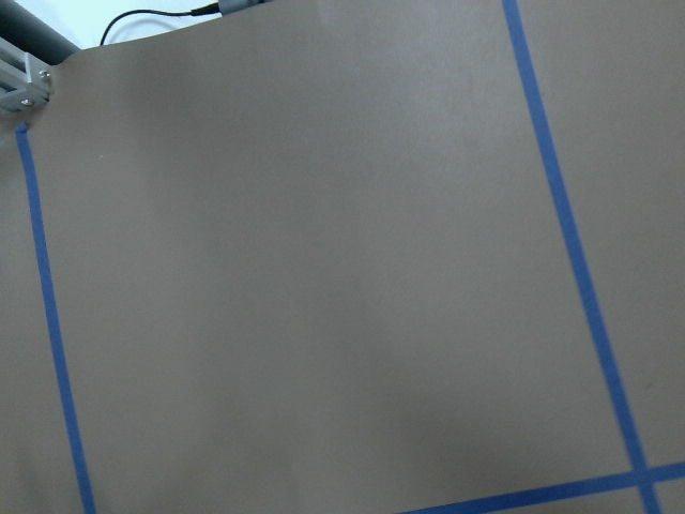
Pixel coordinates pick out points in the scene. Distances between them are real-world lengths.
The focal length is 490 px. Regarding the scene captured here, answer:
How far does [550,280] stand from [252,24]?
0.973 feet

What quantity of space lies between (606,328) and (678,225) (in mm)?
83

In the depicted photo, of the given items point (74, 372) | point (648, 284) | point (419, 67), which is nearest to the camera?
point (648, 284)

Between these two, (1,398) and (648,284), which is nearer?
(648,284)

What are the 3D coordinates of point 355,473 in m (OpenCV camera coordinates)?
(0.009, 0.155, 0.349)

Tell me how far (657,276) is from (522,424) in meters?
0.133

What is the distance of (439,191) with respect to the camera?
1.167 ft

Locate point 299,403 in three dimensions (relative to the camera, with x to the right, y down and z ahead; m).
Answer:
(-0.032, 0.108, 0.359)

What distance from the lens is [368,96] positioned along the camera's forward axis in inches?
14.54

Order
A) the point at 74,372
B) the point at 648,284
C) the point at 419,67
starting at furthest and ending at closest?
the point at 74,372, the point at 419,67, the point at 648,284

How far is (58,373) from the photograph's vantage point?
0.390 metres

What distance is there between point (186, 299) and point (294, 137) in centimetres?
14.9

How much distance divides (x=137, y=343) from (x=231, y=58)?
0.769ft

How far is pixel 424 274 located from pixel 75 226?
28.0 cm

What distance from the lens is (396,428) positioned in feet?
1.140

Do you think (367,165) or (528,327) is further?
(367,165)

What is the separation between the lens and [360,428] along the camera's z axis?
351 millimetres

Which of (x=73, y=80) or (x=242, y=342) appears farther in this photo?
(x=73, y=80)

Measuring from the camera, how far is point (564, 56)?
349 mm

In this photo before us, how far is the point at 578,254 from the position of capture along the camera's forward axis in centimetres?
33.7

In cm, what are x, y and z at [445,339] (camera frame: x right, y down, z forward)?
(7.2, 6.0, 34.7)

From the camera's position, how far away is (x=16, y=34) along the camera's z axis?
390 millimetres

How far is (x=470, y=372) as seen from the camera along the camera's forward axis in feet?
1.124
